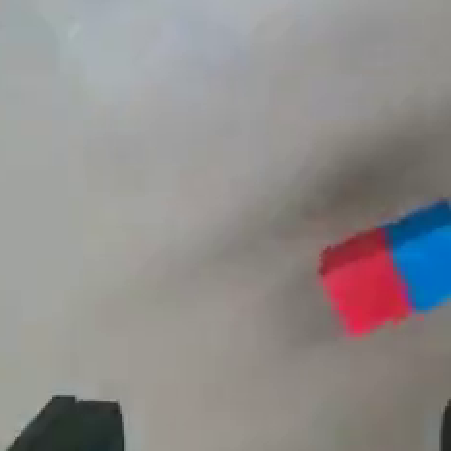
Width across the red magnetic block at pixel (x=362, y=283), please. No need to be exact.
Approximately 3 cm.

The red magnetic block at pixel (x=362, y=283) — depth? No need to be exact.
35 cm.

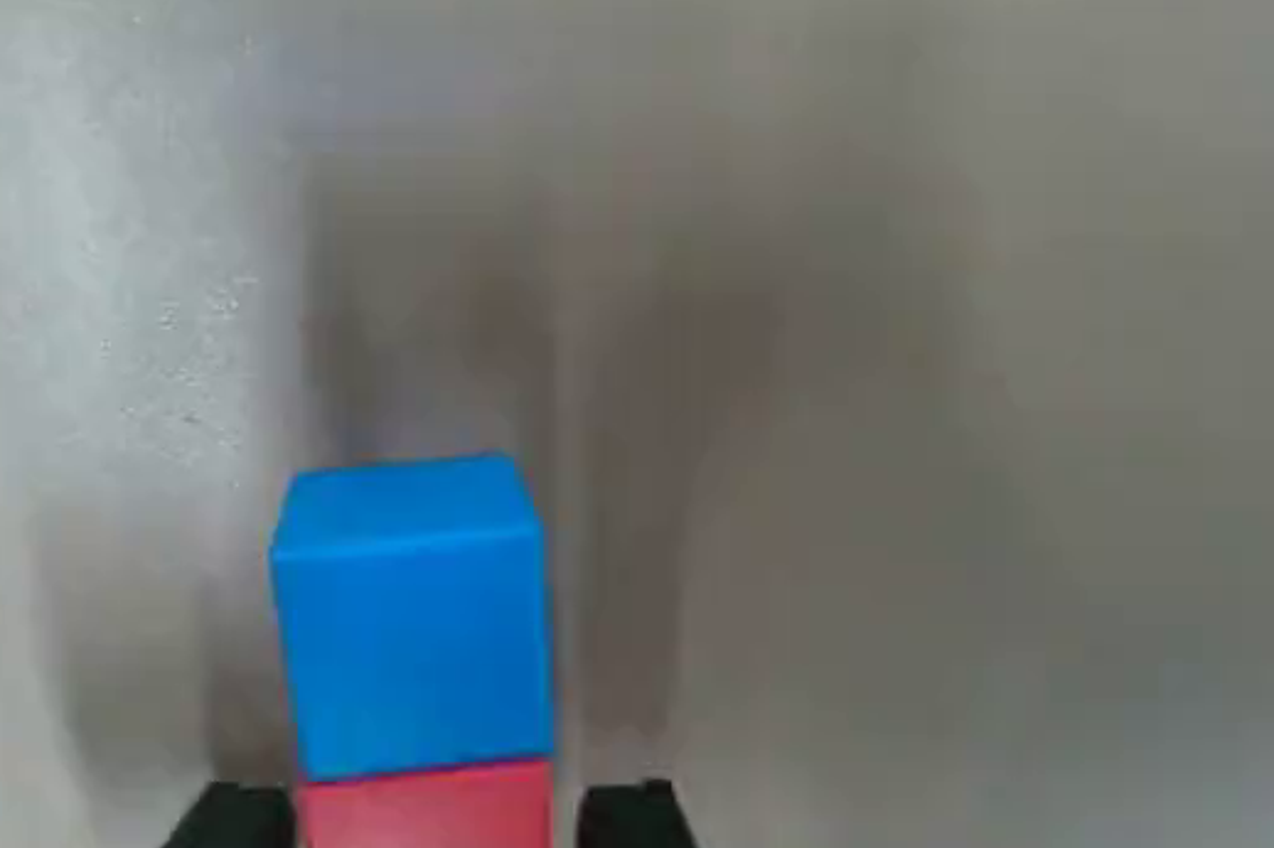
Width across the blue block at pixel (x=404, y=566), please. No need to be exact.
Approximately 3 cm.

The blue block at pixel (x=404, y=566) — depth? No need to be exact.
12 cm.

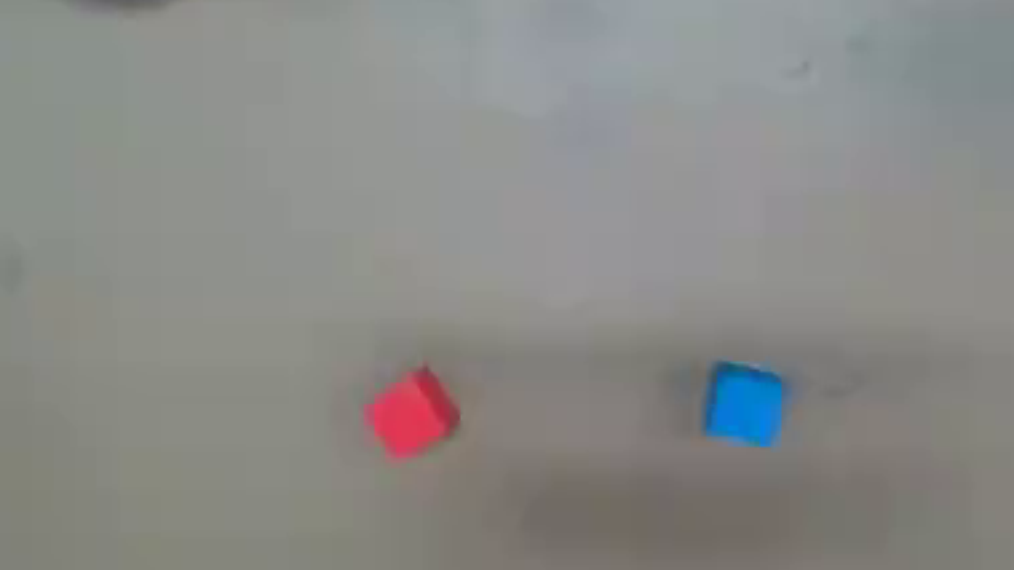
Width across the red block at pixel (x=413, y=413), please. No need to be exact.
Approximately 4 cm.

The blue block at pixel (x=747, y=397) — depth? No need to be exact.
57 cm.

